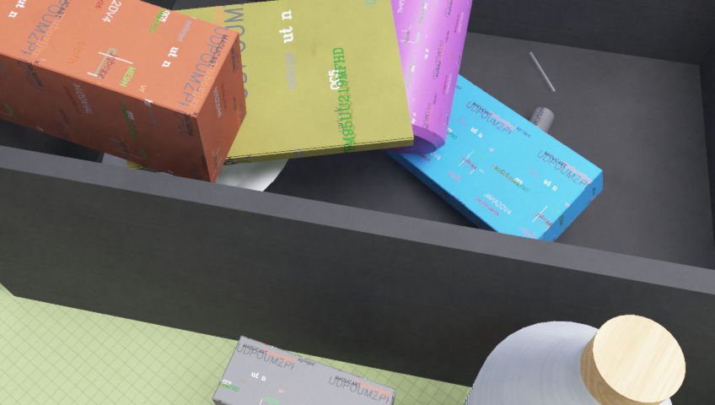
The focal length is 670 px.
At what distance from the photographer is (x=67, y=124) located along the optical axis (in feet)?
1.427

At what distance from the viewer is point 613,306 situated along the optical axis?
36.8 cm

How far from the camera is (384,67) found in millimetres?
497

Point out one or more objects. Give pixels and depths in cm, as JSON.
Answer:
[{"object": "box", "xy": [505, 170], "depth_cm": 56.0}]

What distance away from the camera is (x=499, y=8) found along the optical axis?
27.47 inches

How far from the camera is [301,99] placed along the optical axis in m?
0.486

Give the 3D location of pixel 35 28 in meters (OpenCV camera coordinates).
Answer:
(-0.184, -0.100, 0.386)

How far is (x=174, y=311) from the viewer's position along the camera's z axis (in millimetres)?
522

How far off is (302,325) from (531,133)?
24.9cm

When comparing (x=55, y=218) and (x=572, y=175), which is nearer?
(x=55, y=218)

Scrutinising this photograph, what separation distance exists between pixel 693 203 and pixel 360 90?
0.342 metres

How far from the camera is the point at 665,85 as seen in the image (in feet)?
2.271

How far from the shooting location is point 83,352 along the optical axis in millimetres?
547

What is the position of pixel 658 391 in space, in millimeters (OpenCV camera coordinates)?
(98, 61, 218)

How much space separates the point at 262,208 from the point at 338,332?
16.1 centimetres

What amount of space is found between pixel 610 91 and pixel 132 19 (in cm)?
48.8

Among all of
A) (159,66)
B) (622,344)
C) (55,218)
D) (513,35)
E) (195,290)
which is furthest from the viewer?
(513,35)

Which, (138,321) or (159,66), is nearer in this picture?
(159,66)
